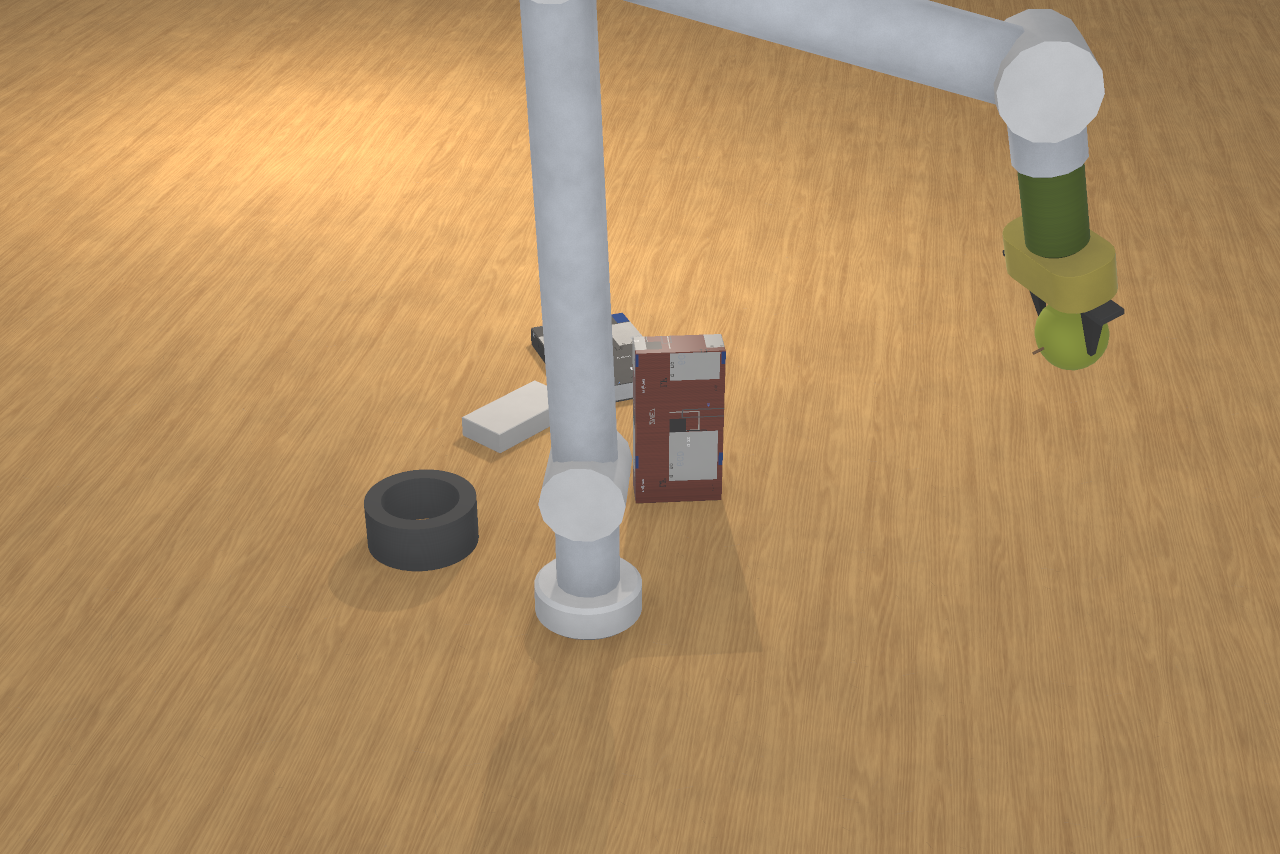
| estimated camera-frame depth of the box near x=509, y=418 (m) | 1.79 |
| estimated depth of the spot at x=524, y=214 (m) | 2.34 |
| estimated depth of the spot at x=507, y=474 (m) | 1.73 |
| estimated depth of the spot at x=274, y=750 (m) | 1.35 |
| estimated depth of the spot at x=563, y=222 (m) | 1.30 |
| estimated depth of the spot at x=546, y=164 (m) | 1.28 |
